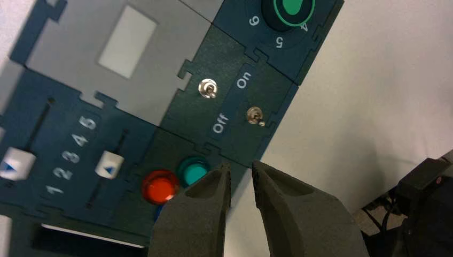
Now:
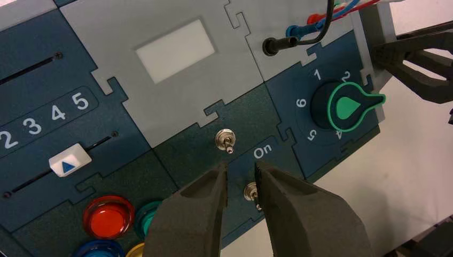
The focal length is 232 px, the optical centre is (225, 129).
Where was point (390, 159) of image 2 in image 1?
[376, 106]
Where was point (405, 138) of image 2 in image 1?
[389, 85]
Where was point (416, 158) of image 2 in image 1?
[402, 103]
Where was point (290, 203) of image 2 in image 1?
on the gripper
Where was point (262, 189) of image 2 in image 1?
on the gripper
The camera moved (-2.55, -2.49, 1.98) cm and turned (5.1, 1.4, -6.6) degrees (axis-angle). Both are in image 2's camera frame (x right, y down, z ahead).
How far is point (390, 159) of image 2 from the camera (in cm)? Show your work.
Same point in image 1: (376, 106)
Lens distortion: small
Corrected for the turn = (376, 106) rotated by (-5.1, -1.4, 6.6) degrees = (368, 144)
Parallax in x = 368 − 390 = -22 px
Pixels from centre = 368 − 225 = 143 px
Depth = (focal length × move right − pixels from centre × move ahead) / parallax = (232 × (-2.55) − 143 × 1.98) / (-22) = (-591.6 − 283.14) / (-22) = -874.74 / (-22) = 39.8 cm
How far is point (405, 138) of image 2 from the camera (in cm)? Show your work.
Same point in image 1: (389, 85)
Lens distortion: small
Corrected for the turn = (389, 85) rotated by (-5.1, -1.4, 6.6) degrees = (382, 125)
Parallax in x = 382 − 405 = -23 px
Pixels from centre = 382 − 225 = 157 px
Depth = (focal length × move right − pixels from centre × move ahead) / parallax = (232 × (-2.55) − 157 × 1.98) / (-23) = (-591.6 − 310.86) / (-23) = -902.46 / (-23) = 39.2 cm
